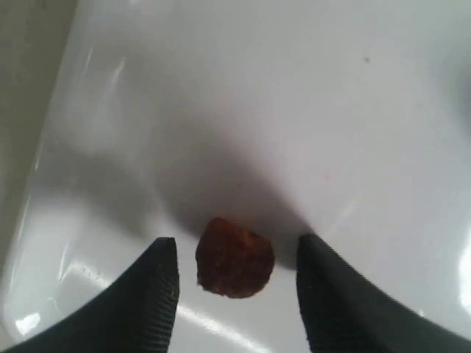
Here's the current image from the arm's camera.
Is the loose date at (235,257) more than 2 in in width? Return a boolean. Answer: false
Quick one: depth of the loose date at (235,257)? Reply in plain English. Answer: From the lens, the loose date at (235,257) is about 107 mm away.
